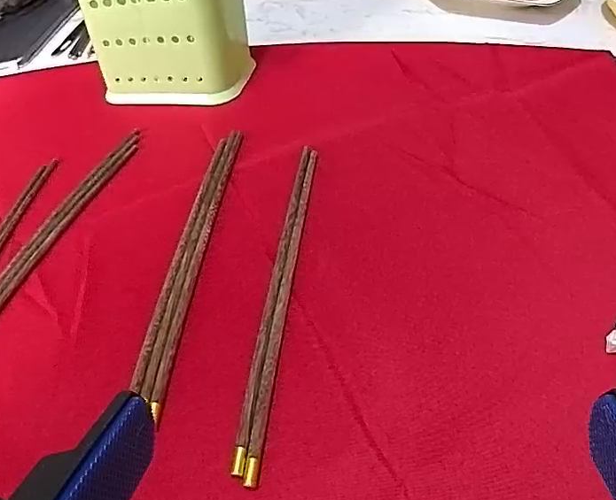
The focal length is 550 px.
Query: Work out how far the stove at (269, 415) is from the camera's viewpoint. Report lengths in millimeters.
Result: I'd need a view that shows the stove, and this one doesn't.
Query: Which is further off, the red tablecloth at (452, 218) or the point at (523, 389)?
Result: Looking at the red tablecloth at (452, 218) and the point at (523, 389), the one further back is the red tablecloth at (452, 218).
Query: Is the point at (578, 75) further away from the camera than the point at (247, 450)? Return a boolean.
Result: True
